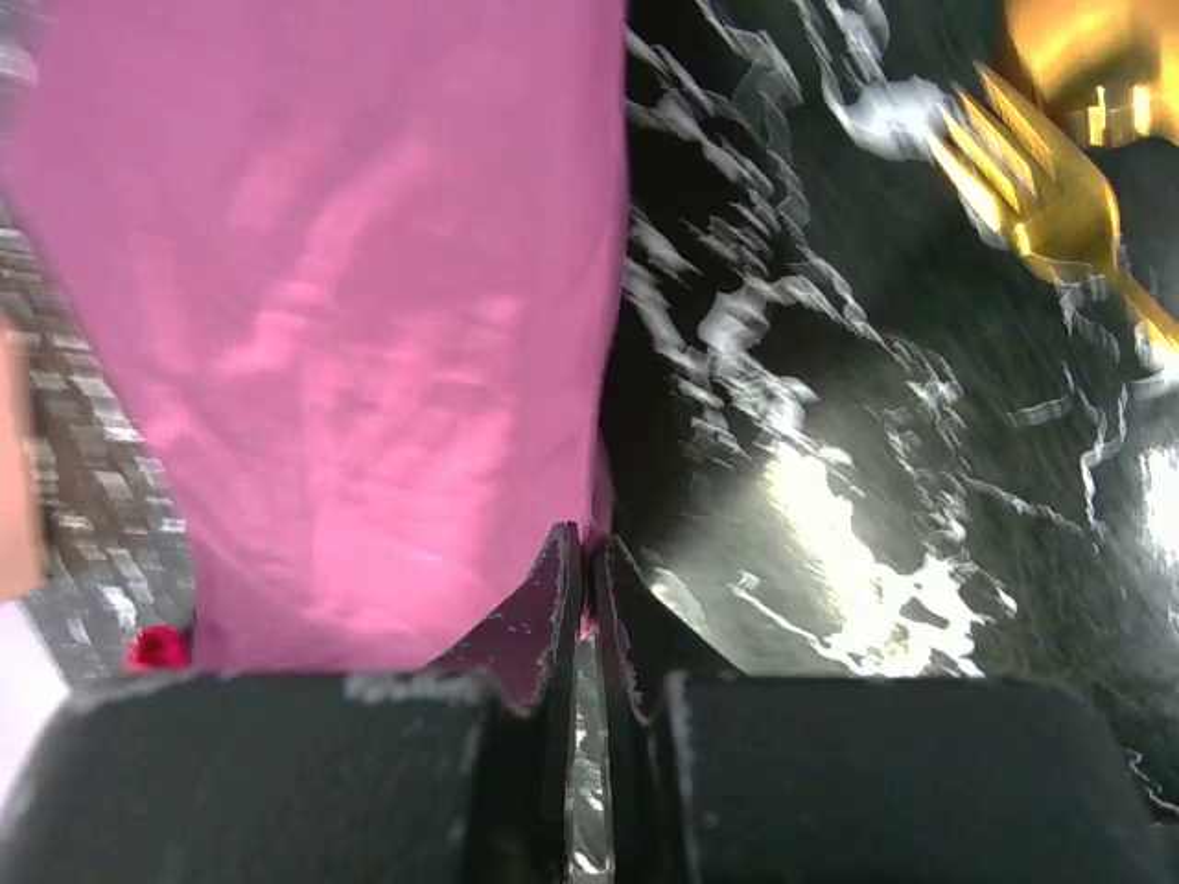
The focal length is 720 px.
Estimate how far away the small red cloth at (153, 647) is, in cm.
51.8
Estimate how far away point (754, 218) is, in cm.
24.2
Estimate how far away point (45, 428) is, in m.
0.60
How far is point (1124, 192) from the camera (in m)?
0.19
